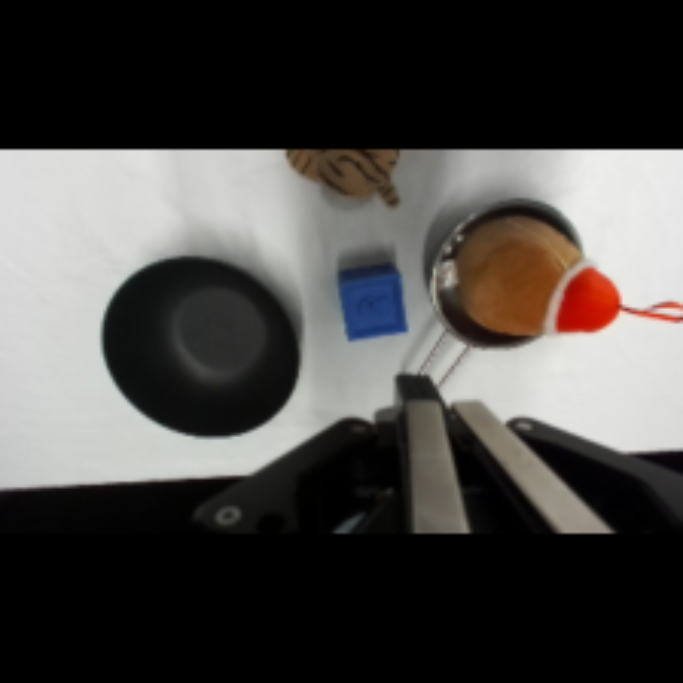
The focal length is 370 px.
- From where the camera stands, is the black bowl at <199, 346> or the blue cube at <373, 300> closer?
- The blue cube.
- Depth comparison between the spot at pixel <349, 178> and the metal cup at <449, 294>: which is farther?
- The metal cup at <449, 294>.
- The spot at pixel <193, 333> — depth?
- 38.9 cm.
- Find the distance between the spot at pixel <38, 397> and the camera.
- 41.6 cm.
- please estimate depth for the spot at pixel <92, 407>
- 42.2 cm.
